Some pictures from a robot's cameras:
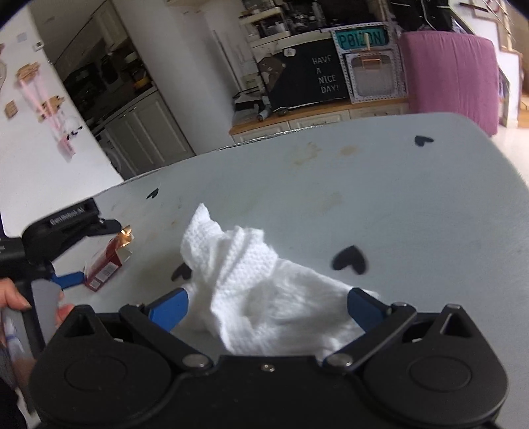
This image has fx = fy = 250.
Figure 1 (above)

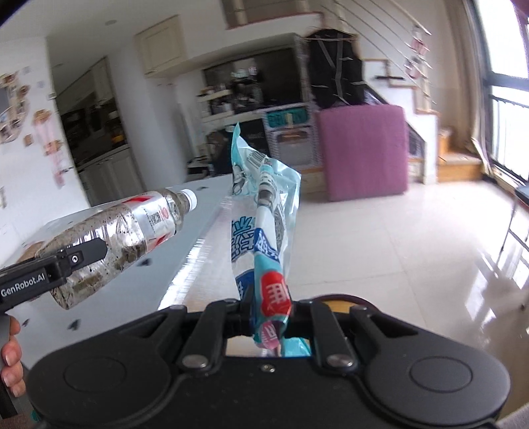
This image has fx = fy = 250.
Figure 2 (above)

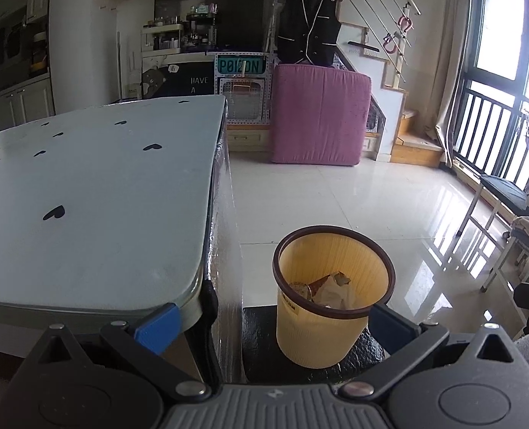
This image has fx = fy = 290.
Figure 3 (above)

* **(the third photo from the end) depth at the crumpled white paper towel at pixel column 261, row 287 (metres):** 0.14
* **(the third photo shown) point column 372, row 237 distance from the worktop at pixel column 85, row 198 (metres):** 1.46
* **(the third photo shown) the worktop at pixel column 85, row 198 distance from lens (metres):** 0.24
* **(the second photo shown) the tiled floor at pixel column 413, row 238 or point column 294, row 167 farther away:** point column 294, row 167
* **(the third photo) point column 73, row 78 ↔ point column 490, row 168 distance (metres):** 3.73
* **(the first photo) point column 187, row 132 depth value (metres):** 2.02
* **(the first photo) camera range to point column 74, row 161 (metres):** 0.80
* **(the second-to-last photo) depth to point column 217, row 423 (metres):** 0.04
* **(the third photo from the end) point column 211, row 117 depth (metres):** 1.88
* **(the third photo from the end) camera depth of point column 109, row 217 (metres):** 0.42
